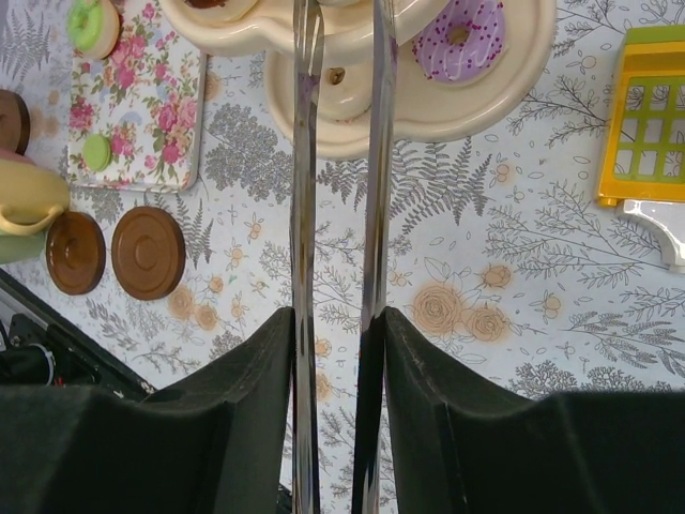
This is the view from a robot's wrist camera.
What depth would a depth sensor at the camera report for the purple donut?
0.307 meters.
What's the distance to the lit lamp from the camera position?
I can't find the lit lamp in this picture.
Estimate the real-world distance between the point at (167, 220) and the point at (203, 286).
0.085 meters.
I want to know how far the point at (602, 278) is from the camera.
0.302 meters.
